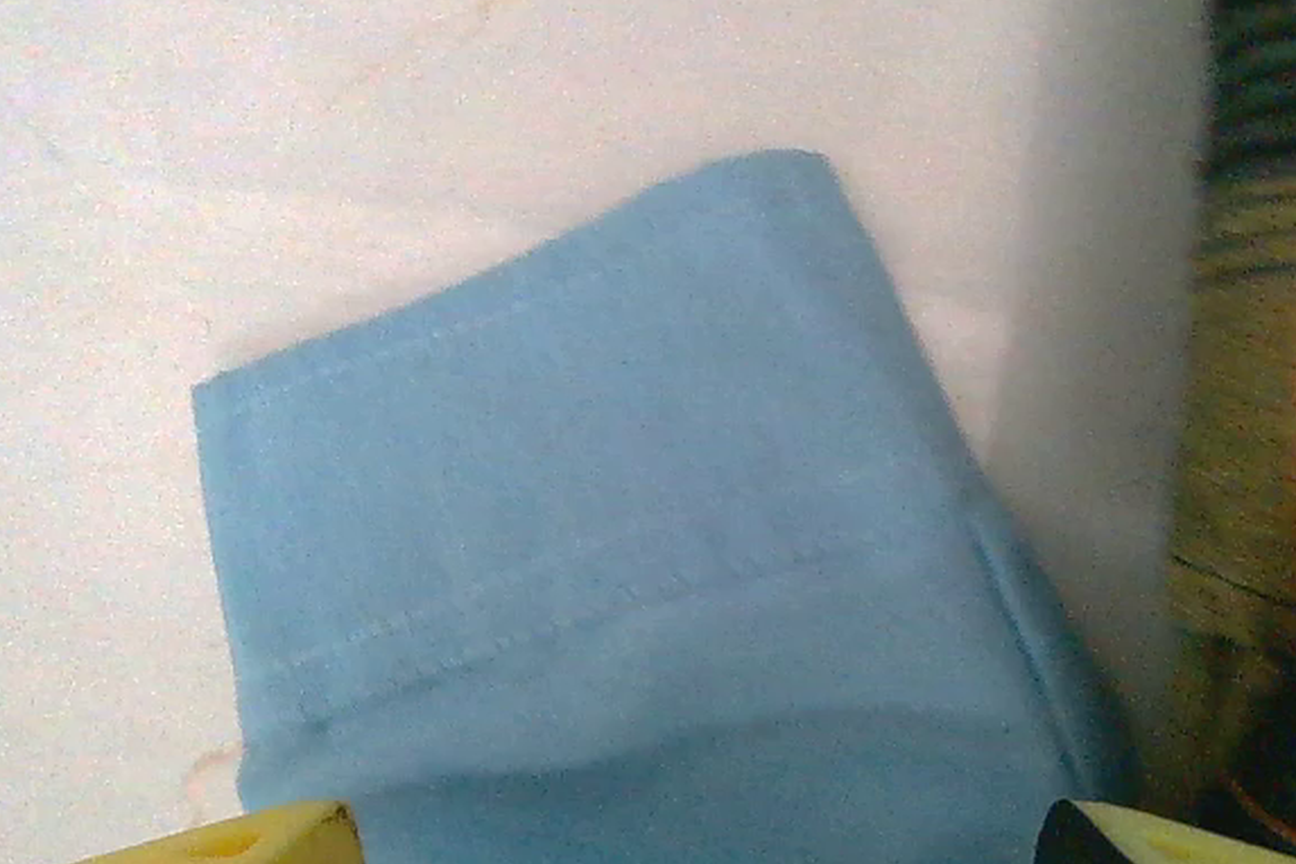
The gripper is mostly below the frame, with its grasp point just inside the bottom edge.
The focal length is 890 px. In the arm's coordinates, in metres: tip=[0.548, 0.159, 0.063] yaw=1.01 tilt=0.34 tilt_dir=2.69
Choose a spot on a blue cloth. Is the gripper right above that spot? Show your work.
Blue cloth: pixel (627, 573)
Spot straight below the gripper: (709, 752)
Error right in the picture ~ -0.011 m
Error up in the picture ~ 0.024 m
Picture right, in the arm's axes = (cos(yaw), sin(yaw)) = (cos(1.01), sin(1.01)) = (0.532, 0.847)
Picture up, in the arm's axes = (-sin(yaw), cos(yaw)) = (-0.847, 0.532)
Move = error right * picture right + error up * picture up = -0.011 * (0.532, 0.847) + 0.024 * (-0.847, 0.532) = (-0.026, 0.003) m
Target = tip + move = (0.548, 0.159) + (-0.026, 0.003) = (0.522, 0.162) m
Distance to move = sqrt((-0.026)**2 + 0.003**2) = 0.026 m
Lined up (within 0.02 m)? 0.026 >= 0.02, so no
